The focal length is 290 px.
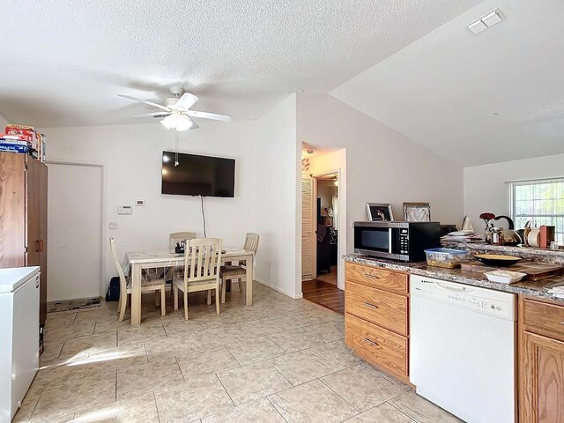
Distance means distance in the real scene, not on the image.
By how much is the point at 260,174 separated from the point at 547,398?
4.71 m

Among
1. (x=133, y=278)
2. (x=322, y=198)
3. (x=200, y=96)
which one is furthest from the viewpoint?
(x=322, y=198)

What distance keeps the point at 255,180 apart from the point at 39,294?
378 cm

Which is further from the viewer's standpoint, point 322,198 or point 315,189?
point 322,198

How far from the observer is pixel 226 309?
12.7ft

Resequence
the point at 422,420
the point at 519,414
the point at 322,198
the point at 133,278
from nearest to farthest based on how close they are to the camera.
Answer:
the point at 519,414
the point at 422,420
the point at 133,278
the point at 322,198

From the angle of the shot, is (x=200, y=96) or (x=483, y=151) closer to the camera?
(x=200, y=96)

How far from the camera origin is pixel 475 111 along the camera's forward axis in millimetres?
4391

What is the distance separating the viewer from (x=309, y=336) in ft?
9.89

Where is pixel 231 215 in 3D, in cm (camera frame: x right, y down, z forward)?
(-94, 7, 545)

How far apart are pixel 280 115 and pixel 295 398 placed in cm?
409

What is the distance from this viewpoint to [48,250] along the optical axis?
13.6 ft

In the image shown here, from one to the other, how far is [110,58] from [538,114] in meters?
5.40

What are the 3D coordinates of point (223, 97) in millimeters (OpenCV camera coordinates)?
(-808, -1573, 4035)

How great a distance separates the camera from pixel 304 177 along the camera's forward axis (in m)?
5.63

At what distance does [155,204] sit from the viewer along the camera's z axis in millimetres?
4793

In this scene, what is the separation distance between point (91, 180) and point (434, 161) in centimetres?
624

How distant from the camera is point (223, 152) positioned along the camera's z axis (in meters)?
5.36

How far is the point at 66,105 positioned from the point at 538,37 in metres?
5.09

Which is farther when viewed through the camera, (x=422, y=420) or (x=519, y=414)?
(x=422, y=420)

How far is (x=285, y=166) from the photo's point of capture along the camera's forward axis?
4.70 m

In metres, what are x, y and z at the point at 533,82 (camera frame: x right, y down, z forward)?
(3.06, -1.57, 3.56)

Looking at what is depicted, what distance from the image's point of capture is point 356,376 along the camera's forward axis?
225cm
